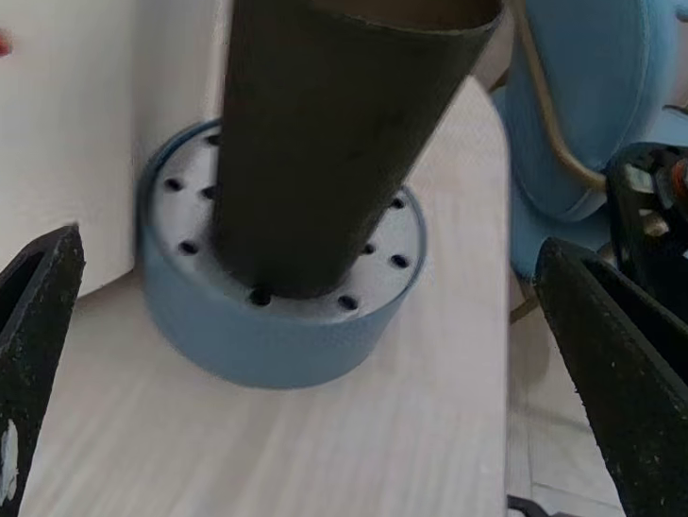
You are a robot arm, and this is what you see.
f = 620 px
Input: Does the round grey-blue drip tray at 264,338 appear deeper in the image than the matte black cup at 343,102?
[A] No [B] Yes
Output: B
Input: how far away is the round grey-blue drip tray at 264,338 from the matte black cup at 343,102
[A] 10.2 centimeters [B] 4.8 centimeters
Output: A
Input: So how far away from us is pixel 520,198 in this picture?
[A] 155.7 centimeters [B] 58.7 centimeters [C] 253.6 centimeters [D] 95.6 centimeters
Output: D
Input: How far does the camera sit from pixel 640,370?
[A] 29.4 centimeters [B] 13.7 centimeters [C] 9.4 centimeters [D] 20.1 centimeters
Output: C
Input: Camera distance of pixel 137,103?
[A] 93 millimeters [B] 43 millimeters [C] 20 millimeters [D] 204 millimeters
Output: D
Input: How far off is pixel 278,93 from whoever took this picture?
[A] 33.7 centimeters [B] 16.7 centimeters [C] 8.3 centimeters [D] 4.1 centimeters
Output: B
